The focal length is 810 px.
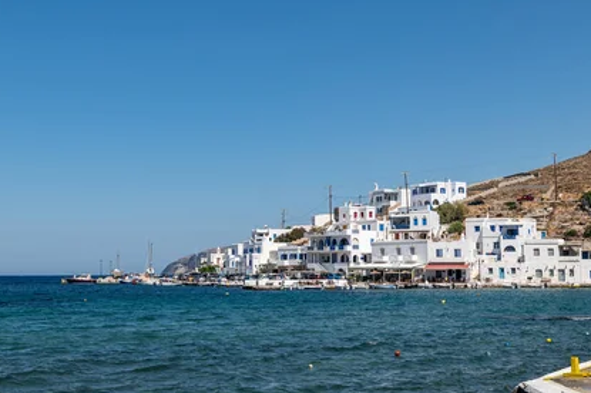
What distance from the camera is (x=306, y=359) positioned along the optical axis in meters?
32.8

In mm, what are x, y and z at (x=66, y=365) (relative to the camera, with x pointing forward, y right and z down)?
(30550, -8651, 6371)

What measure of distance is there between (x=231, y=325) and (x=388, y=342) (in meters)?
13.9

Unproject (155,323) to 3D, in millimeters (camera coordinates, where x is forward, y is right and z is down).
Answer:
(51559, -8864, 8093)

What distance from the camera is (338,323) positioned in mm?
51309

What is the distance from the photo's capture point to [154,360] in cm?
3201

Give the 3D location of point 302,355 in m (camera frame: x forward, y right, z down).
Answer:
(34.28, 0.28, 6.63)

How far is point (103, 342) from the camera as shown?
3945cm

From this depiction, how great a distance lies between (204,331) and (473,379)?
22065mm

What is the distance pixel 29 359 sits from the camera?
32.3m

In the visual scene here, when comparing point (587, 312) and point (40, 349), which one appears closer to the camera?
point (40, 349)

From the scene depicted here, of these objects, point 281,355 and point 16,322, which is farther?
point 16,322

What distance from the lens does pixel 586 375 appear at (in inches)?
794

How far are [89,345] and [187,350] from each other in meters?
5.43

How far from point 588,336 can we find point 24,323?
33.9 metres

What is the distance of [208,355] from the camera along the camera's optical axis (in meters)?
34.2

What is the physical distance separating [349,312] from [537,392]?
44.6 m

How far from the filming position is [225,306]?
73.3 m

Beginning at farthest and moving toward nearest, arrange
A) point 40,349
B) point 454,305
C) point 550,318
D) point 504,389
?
point 454,305
point 550,318
point 40,349
point 504,389

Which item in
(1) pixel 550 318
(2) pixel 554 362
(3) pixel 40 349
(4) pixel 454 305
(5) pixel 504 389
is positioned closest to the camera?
(5) pixel 504 389

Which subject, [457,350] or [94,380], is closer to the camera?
[94,380]

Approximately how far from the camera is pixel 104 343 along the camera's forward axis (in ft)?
127

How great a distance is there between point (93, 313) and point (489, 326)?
31.6 meters
